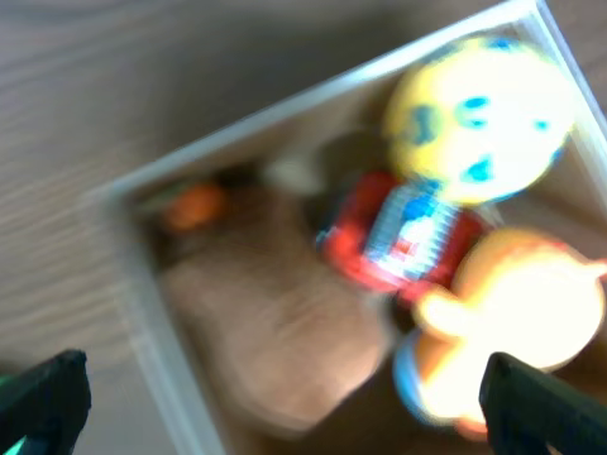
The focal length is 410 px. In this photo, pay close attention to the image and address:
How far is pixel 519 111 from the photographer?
15.4cm

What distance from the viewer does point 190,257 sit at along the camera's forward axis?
6.56 inches

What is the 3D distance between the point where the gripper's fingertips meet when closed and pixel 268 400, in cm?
7.6

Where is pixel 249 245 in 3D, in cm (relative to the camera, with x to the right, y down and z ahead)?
(-2.2, 0.8, 16.8)

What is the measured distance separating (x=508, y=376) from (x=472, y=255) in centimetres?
10.0

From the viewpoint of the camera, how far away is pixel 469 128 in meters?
0.156

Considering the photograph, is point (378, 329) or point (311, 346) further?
point (378, 329)

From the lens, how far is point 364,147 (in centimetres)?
25.3

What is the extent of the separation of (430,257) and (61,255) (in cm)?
21.5

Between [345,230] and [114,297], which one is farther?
[114,297]

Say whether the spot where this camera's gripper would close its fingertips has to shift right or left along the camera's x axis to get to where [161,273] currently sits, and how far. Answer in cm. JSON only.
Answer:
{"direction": "left", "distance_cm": 5.2}

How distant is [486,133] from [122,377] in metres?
0.236

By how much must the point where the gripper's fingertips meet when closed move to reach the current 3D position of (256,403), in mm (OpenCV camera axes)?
(-12, 37, 69)

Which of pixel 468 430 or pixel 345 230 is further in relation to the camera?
pixel 468 430

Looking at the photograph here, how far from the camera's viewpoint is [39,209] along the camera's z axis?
246 millimetres

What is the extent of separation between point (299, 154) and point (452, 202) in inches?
4.08

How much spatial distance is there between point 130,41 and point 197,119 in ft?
0.220

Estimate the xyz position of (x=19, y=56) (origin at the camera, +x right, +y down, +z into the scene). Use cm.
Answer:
(-18.2, -11.0, 25.0)

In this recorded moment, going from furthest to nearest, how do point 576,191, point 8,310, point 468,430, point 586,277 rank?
point 8,310
point 468,430
point 576,191
point 586,277

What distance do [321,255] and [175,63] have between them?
0.163 m

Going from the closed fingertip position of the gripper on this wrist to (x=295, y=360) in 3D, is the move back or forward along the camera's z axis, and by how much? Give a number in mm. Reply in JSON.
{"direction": "forward", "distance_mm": 64}

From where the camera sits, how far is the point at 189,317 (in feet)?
0.533

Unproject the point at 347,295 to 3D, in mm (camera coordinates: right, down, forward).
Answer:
(18, 28, 174)

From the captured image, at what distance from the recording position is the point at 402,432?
0.246 meters

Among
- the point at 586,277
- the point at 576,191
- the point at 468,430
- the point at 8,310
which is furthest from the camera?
the point at 8,310

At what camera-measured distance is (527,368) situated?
8.3 cm

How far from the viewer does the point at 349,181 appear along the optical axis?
9.93 inches
